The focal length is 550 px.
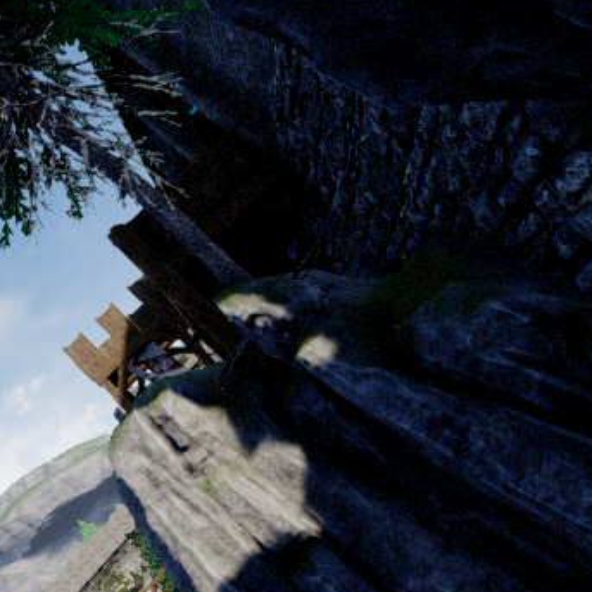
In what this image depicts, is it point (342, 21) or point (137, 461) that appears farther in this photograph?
point (137, 461)

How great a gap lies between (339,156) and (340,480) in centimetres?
426

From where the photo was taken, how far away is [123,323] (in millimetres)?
26444

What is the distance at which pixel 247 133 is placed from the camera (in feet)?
31.2

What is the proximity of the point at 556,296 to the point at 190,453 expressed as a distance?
11.4ft

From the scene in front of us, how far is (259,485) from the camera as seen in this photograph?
5.01m

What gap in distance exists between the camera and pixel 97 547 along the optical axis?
57755 millimetres

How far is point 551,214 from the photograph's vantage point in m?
4.27

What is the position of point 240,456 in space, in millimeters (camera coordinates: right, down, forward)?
(-496, 1427, 5255)

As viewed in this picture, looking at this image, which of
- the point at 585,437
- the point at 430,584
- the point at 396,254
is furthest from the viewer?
the point at 396,254

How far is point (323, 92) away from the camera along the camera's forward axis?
6460 mm

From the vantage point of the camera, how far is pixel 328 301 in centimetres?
509

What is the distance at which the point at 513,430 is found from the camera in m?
3.57

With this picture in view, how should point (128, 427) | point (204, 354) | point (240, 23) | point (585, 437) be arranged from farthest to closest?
point (204, 354) → point (128, 427) → point (585, 437) → point (240, 23)

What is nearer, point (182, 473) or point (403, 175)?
point (182, 473)

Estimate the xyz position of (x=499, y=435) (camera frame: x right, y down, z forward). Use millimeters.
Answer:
(1278, 852, 3564)

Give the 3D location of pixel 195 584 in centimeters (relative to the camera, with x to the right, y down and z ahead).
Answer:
(-77, 219, 459)

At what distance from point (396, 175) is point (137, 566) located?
198ft

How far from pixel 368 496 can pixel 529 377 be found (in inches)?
68.0

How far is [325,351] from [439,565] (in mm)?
1688

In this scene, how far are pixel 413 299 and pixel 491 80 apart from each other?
2.12 m

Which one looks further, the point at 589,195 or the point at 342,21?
the point at 589,195

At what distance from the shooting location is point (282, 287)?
5.33m
